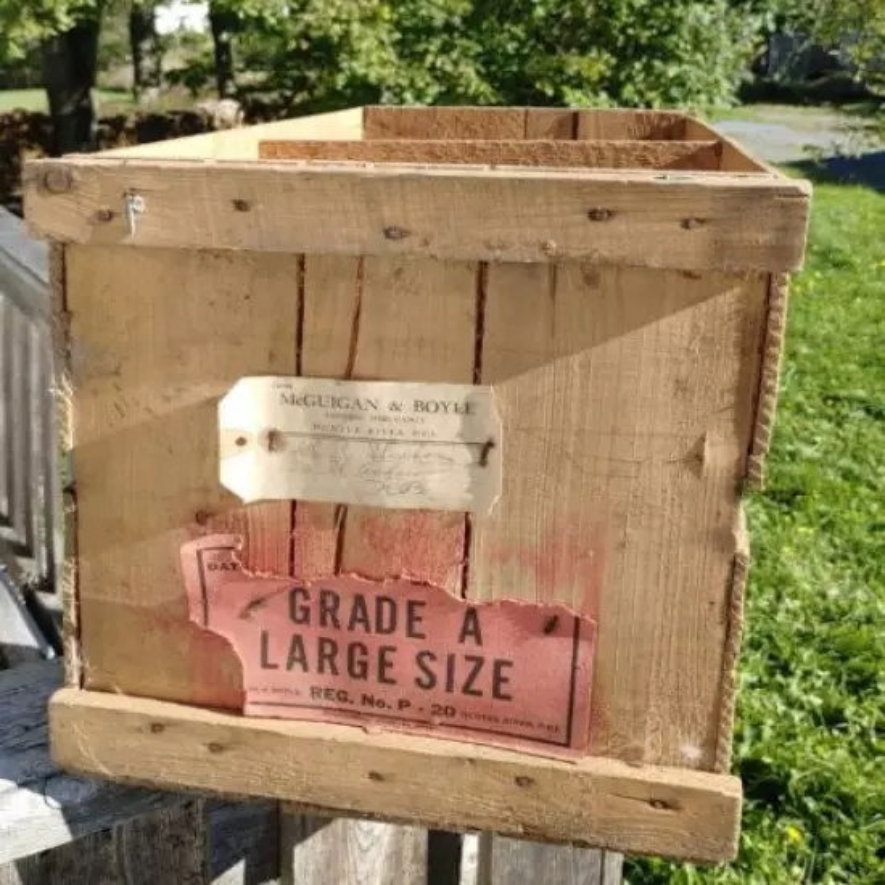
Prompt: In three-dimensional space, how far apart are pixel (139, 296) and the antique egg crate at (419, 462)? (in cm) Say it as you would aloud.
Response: fourteen centimetres

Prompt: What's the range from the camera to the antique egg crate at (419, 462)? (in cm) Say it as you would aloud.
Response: eighty-four centimetres

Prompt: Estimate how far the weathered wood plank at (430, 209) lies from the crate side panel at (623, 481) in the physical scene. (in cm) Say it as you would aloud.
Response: fourteen centimetres

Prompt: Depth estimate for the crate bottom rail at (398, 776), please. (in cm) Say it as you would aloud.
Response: eighty-seven centimetres

